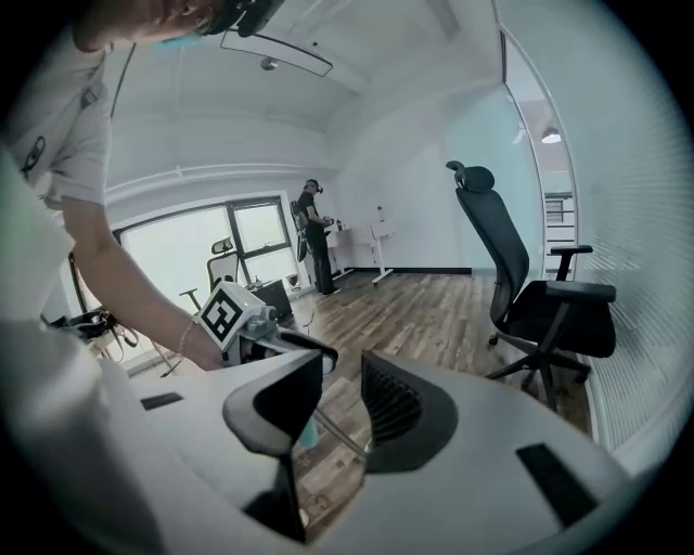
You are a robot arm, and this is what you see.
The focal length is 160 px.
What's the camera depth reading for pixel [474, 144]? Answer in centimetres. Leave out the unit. 136
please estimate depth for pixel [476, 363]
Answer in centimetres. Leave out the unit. 77
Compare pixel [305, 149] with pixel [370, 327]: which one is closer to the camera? pixel [370, 327]
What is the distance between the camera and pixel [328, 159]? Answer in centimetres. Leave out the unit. 295
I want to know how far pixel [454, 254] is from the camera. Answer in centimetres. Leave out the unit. 205
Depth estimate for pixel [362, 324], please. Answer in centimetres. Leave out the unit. 156
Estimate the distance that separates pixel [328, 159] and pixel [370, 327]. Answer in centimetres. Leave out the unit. 324
